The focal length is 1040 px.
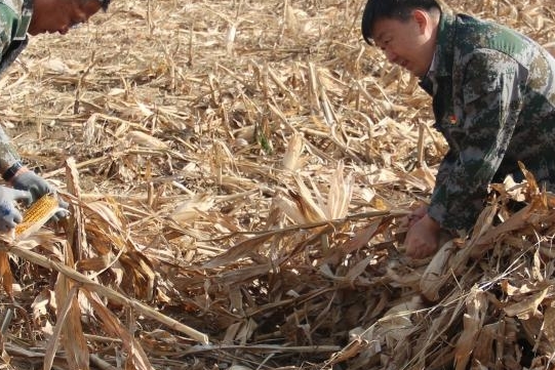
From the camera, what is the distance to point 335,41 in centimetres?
737

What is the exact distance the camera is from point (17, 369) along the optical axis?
350 centimetres

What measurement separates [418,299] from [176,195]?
1806mm

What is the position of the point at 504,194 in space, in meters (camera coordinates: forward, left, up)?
(3.08, -0.67, -0.03)

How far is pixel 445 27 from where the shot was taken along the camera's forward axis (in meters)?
3.21

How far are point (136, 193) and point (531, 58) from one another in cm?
221

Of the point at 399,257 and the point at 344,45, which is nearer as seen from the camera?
the point at 399,257

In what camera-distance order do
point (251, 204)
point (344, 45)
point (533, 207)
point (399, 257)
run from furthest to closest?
point (344, 45) > point (251, 204) > point (399, 257) > point (533, 207)

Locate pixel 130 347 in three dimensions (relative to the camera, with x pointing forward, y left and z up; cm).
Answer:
(315, 44, -49)

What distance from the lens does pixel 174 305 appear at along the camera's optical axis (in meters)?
3.89

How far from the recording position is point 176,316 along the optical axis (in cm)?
387

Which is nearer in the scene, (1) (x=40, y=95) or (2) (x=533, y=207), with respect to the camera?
(2) (x=533, y=207)

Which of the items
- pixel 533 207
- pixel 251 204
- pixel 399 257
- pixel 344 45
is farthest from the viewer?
pixel 344 45

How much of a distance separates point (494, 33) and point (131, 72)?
4.15 metres

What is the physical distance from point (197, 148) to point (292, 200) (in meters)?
1.77

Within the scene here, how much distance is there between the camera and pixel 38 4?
9.76 ft

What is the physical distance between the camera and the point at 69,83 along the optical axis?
6.91 m

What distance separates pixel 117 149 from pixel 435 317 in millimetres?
2796

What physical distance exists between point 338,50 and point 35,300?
4009 mm

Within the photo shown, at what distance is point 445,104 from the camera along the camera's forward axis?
333cm

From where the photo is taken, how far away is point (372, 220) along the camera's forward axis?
3802 millimetres

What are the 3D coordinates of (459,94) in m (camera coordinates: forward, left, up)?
(3.19, -0.56, 0.28)

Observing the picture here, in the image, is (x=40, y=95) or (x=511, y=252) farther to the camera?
(x=40, y=95)
